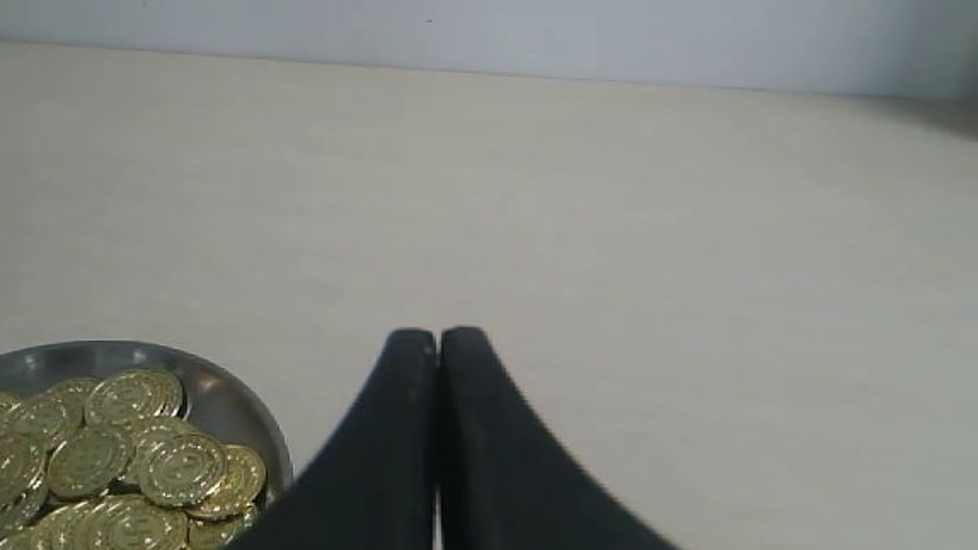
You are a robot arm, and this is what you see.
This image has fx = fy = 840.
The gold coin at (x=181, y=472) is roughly 31 millimetres across.
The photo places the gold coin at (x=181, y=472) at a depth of 327 millimetres.
